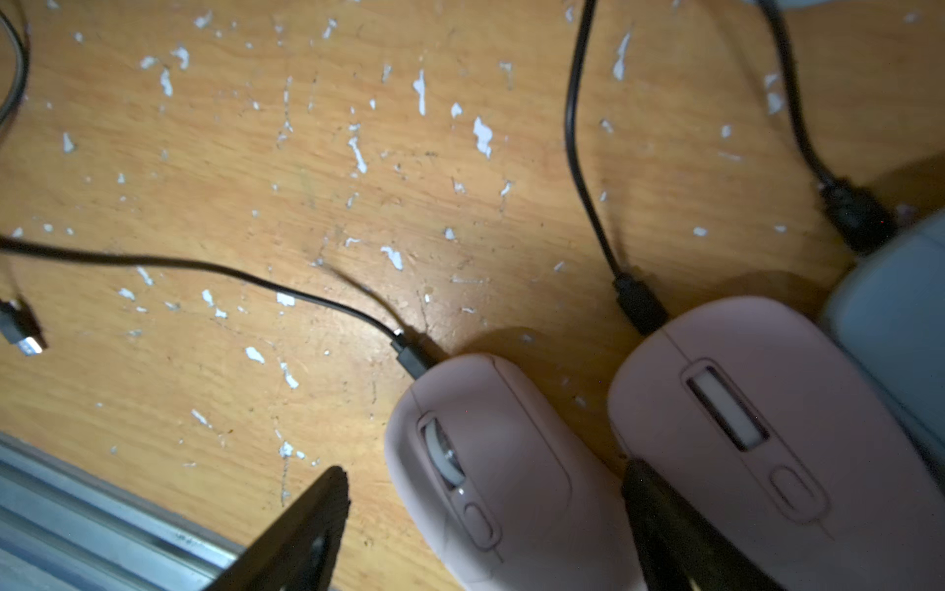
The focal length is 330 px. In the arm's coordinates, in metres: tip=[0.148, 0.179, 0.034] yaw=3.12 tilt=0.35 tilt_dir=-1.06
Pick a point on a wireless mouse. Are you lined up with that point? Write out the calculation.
Wireless mouse: at (510, 495)
Where the gripper would land: (495, 484)
Offset right in the picture ~ 0.004 m
Offset up in the picture ~ 0.000 m
Picture right, in the arm's axes = (cos(yaw), sin(yaw)) = (cos(3.12), sin(3.12)) = (-1.000, 0.022)
Picture up, in the arm's axes = (-sin(yaw), cos(yaw)) = (-0.022, -1.000)
Move = offset right * picture right + offset up * picture up = 0.004 * (-1.000, 0.022) + 0.000 * (-0.022, -1.000) = (-0.004, 0.000) m
Target = tip + move = (0.148, 0.179) + (-0.004, 0.000) = (0.144, 0.179) m
Length of the move = sqrt((-0.004)**2 + 0.000**2) = 0.004 m
Lined up (within 0.02 m)? 0.004 < 0.02, so yes
